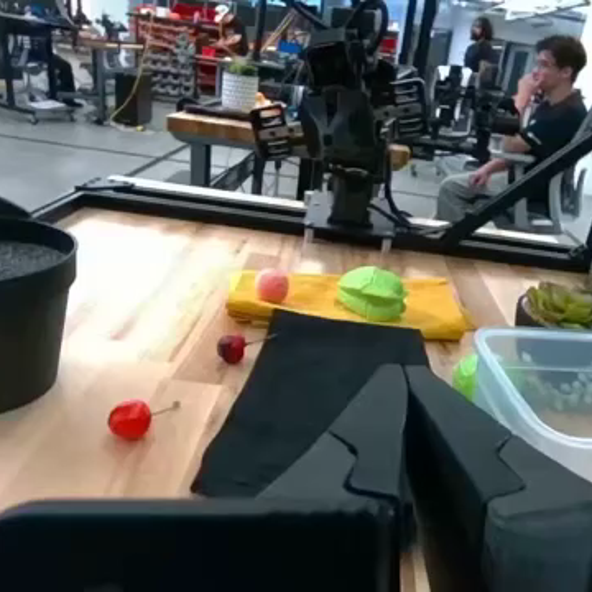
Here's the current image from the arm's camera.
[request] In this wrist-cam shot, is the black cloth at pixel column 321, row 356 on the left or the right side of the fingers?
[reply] left
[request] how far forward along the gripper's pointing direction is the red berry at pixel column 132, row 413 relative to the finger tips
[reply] around 7.3 inches
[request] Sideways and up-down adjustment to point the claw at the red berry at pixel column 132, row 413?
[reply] left: 6.0 inches / down: 4.7 inches
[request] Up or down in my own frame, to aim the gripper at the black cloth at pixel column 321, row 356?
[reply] down
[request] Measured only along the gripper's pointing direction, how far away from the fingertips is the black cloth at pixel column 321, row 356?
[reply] around 11.9 inches
